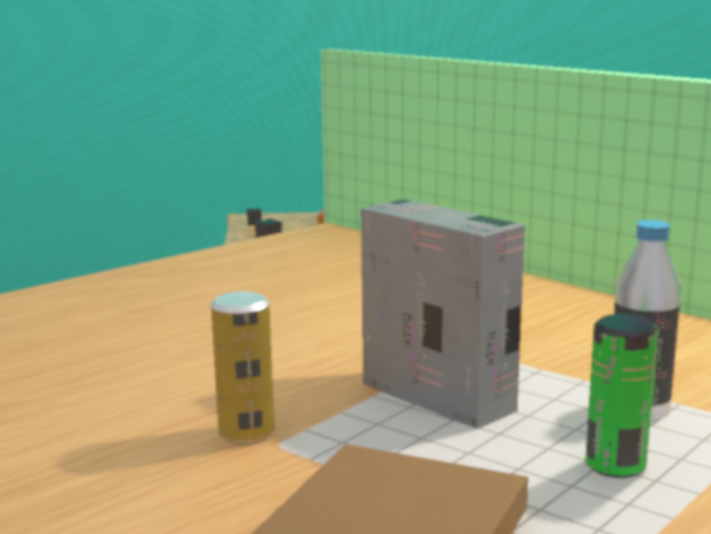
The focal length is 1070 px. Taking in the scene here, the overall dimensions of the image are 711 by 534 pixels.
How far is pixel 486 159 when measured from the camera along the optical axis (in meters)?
1.537

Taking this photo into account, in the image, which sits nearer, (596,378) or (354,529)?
(354,529)

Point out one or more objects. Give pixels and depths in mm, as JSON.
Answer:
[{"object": "can", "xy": [242, 367], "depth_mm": 962}]

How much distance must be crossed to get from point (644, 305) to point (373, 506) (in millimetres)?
348

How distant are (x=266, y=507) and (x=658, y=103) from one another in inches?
29.08

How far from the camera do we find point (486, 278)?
975 millimetres

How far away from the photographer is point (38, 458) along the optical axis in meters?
0.965

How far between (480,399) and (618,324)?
0.562 feet

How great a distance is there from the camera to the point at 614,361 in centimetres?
88.1

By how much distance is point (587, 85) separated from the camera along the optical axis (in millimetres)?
1385

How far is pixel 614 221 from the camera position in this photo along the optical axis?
4.567 ft

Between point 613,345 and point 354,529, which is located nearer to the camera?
point 354,529

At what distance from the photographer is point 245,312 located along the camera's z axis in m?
0.949

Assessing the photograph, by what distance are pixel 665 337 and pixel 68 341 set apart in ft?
2.239

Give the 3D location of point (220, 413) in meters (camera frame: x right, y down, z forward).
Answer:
(-0.125, 0.135, 0.987)

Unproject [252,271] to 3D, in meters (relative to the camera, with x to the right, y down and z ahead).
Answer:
(-0.147, 0.006, 1.546)

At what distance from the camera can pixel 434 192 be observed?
1627 millimetres
